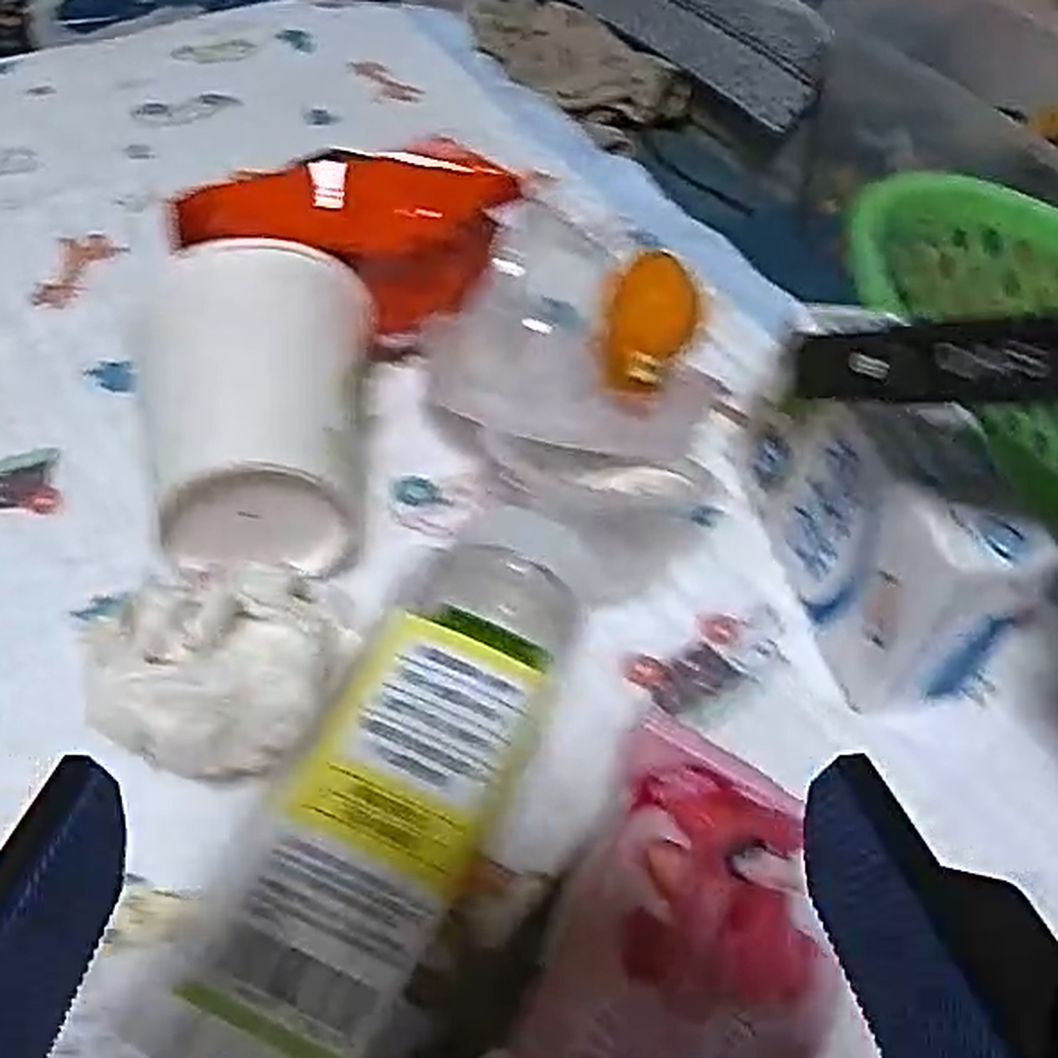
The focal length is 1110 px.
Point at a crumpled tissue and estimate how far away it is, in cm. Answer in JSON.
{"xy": [210, 684], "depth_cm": 23.1}
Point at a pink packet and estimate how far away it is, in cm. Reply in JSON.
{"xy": [667, 1024], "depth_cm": 20.3}
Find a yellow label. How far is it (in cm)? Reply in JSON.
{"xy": [390, 809], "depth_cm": 20.4}
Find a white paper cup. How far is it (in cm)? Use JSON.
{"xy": [255, 397], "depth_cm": 28.4}
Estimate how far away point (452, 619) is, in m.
0.238
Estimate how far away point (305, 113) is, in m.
0.520
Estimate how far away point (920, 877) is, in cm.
8.8
